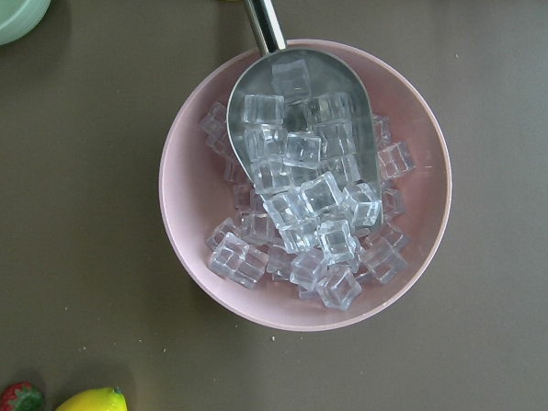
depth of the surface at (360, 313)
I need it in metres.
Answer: 0.287 metres
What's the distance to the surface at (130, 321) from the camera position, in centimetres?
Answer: 38.7 centimetres
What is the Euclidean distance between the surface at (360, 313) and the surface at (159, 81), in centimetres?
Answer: 27.1 centimetres
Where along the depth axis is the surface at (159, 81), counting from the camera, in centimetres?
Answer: 39.3 centimetres
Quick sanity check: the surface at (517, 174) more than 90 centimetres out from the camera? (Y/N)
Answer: N
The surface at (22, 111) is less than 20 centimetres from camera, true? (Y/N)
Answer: N
